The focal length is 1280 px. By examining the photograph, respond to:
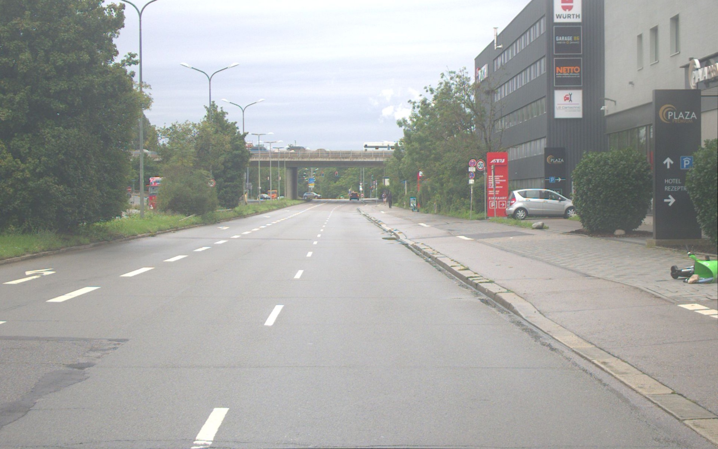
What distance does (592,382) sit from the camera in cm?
1044

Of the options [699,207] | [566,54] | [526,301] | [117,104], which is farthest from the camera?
[566,54]

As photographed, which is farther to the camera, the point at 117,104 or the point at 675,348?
the point at 117,104

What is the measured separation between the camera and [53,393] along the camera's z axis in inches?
381

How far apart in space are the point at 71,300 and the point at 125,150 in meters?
22.8

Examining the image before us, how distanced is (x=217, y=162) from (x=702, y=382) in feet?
220

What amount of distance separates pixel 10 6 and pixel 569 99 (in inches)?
1616

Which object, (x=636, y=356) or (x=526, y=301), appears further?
(x=526, y=301)

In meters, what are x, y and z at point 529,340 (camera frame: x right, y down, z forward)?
(1.85, 1.27, 13.65)

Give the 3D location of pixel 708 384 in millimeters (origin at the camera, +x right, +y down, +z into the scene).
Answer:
(2721, 1266, 9908)

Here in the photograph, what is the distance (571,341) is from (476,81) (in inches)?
2397

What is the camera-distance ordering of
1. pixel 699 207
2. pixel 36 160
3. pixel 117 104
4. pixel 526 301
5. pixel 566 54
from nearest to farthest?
pixel 526 301, pixel 699 207, pixel 36 160, pixel 117 104, pixel 566 54

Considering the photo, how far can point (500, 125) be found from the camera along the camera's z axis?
7515 centimetres

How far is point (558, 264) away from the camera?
24785 millimetres

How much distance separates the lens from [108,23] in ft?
112

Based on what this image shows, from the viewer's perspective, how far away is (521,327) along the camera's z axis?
589 inches

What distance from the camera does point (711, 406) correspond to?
917 cm

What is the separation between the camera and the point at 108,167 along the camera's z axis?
38.8 meters

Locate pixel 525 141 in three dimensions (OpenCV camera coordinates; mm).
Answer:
(9593, -4432, 72964)

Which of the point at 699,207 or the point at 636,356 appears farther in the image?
the point at 699,207

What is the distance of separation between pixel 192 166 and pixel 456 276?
157ft

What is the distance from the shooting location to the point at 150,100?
40.3 metres

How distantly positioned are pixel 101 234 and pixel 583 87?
123ft
